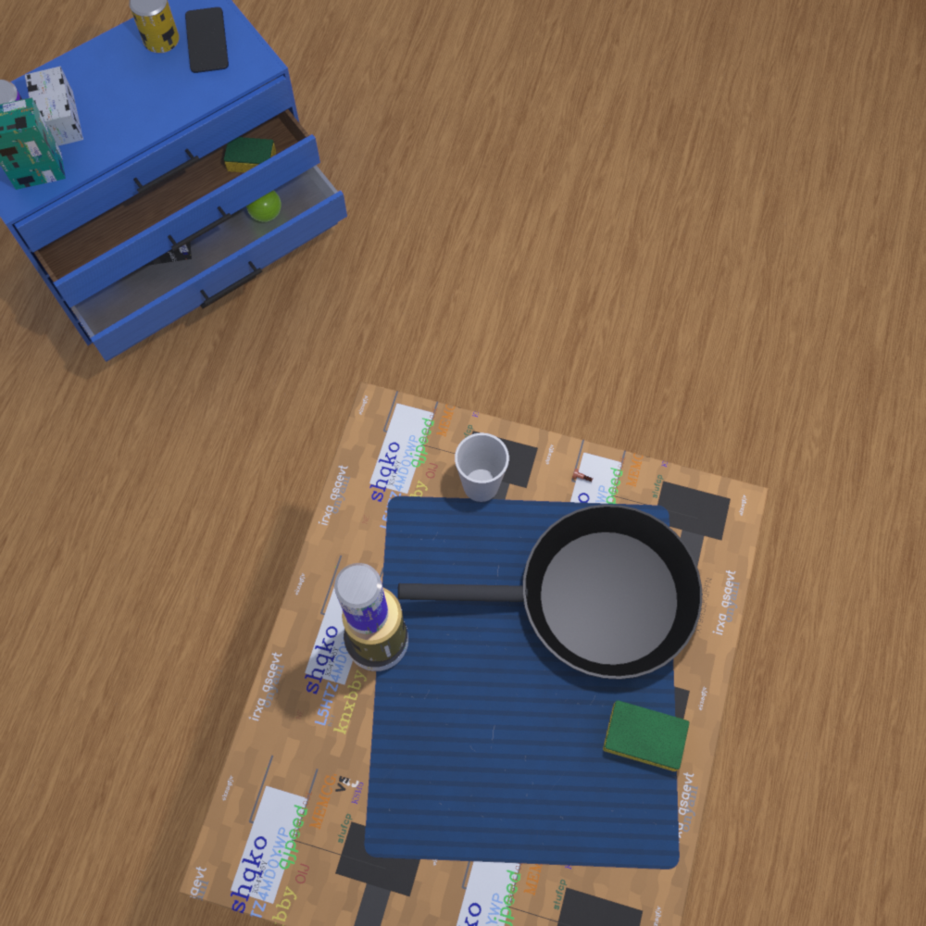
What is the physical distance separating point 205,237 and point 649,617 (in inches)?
56.10

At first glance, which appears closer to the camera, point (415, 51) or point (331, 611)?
point (331, 611)

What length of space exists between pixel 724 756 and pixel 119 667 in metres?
1.246

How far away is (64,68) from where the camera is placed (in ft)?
7.399

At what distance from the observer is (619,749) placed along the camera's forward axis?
1.428 m

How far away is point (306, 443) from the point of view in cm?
248.5

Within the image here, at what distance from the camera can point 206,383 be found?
254.0cm

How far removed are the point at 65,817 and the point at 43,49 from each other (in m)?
1.935

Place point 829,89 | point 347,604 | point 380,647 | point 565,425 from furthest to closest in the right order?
point 829,89, point 565,425, point 380,647, point 347,604

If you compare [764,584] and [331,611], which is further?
[764,584]

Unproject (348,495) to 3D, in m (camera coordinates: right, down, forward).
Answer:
(-0.163, 0.047, 1.587)

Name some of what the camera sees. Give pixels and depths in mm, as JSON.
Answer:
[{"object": "can", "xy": [362, 597], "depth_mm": 1245}, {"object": "cup", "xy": [481, 465], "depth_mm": 1585}]

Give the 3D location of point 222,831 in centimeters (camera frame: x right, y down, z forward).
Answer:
(-30.6, 46.9, 142.0)

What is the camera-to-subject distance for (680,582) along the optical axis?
152.4cm

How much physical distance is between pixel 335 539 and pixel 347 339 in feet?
3.593

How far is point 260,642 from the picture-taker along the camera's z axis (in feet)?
7.608

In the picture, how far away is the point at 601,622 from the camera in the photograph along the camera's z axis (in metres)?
1.513

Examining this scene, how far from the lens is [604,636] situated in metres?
1.506
